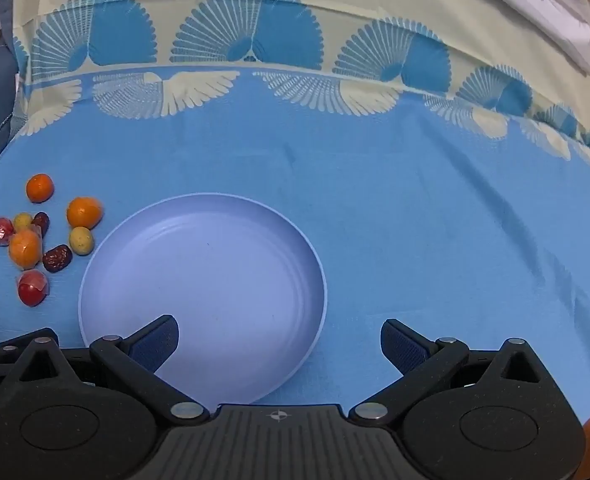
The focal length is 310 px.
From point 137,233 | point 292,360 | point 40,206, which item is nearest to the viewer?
point 292,360

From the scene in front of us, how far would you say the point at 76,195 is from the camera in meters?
0.301

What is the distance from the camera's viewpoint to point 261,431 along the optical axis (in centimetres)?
5.0

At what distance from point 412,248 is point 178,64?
1.605ft

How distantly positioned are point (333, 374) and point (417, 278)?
13.0 centimetres

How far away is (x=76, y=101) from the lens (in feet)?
1.403

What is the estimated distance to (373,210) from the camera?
34.0cm

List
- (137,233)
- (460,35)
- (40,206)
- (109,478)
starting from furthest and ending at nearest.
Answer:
(460,35), (40,206), (137,233), (109,478)

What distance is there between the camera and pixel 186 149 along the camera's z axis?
1.209ft

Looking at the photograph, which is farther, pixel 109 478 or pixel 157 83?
pixel 157 83

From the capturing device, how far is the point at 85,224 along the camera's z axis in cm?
26.4

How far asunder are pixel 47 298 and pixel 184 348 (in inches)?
5.90

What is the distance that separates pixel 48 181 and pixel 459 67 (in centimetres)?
77.7

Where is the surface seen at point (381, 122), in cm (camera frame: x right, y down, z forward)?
(14.0, -18.9, 46.5)

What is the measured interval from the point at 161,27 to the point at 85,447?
1.930ft

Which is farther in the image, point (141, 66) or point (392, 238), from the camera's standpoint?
point (141, 66)

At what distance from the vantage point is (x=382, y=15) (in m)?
0.463

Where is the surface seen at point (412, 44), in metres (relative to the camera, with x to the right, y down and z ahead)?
(0.241, -0.393, 0.507)

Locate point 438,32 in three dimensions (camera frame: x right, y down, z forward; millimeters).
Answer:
(301, -427, 488)

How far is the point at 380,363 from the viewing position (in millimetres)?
231

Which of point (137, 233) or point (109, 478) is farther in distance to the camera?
point (137, 233)

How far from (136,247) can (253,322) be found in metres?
0.121

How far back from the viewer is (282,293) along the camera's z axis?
0.248 m
